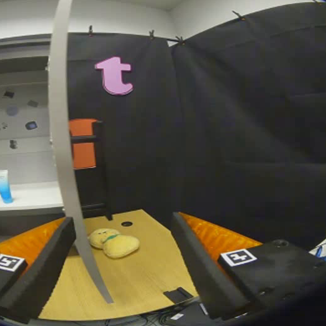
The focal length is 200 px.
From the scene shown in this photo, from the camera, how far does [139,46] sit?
3.418ft

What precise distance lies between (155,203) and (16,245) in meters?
1.181

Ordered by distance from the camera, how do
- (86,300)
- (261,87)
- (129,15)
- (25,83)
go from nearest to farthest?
(86,300), (25,83), (261,87), (129,15)

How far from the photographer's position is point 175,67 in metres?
1.210

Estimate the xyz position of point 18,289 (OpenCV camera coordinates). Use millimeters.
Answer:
(-54, 62, 51)

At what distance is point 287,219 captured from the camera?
92.6 centimetres

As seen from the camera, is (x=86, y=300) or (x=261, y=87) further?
(x=261, y=87)

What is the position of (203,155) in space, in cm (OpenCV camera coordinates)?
(24.6, -4.4, 121.4)

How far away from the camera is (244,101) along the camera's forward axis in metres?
0.990

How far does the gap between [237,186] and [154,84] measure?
82.7 cm

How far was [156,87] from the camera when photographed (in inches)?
44.56

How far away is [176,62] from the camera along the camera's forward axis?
47.32 inches

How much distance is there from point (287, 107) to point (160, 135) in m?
0.740

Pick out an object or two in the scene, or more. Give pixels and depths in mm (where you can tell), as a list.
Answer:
- yellow plush toy [114, 243]: 710 mm
- white shelf [17, 201]: 514 mm
- dark rack [96, 167]
- wooden table [128, 282]: 562 mm

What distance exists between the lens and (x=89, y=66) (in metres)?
0.921

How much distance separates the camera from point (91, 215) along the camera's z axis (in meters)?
1.055

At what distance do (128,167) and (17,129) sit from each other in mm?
632

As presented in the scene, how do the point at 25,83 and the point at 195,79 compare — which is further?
the point at 195,79
